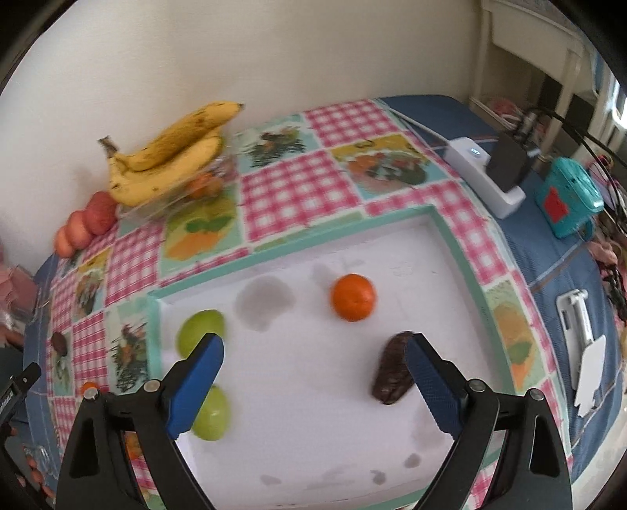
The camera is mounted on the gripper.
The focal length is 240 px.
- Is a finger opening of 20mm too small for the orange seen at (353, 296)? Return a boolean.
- True
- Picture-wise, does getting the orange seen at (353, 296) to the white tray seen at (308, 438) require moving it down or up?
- Down
